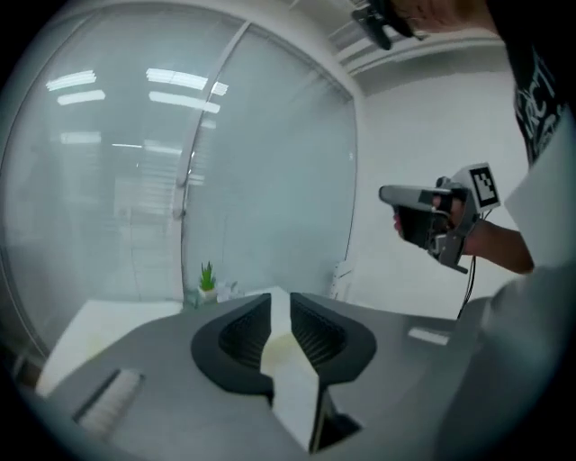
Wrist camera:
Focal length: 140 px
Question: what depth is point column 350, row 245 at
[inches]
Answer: 44.3

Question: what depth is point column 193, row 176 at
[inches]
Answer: 15.8

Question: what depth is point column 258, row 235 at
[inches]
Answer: 23.1

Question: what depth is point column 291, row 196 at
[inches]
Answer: 26.2

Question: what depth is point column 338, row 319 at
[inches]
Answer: 2.5

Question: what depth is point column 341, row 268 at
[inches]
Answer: 38.3

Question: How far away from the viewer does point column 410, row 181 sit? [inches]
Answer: 32.4

